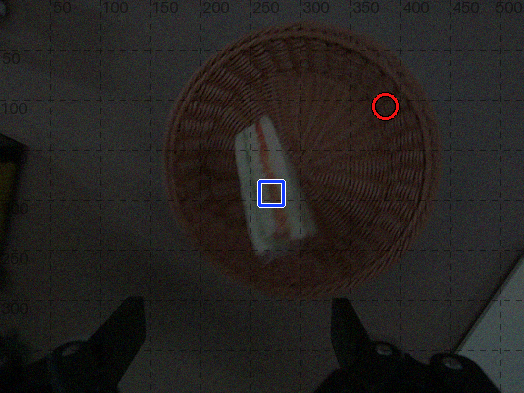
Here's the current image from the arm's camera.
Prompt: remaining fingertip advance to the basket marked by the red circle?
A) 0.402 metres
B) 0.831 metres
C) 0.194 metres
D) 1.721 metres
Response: C

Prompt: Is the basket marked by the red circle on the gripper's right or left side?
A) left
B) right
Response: B

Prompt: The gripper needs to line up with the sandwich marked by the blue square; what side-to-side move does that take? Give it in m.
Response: 0.020 metres right

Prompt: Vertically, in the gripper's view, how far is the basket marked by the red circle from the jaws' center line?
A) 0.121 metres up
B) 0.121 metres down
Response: A

